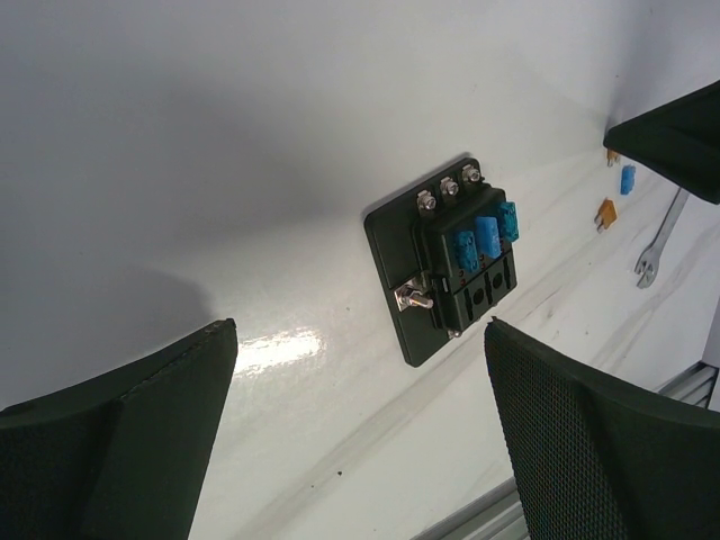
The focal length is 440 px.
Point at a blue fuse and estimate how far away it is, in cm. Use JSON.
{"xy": [486, 225], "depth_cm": 19.5}
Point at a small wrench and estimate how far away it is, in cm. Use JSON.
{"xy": [648, 263], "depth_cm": 37.4}
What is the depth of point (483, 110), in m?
0.211
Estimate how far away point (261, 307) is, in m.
0.166
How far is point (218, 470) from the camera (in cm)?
17.3
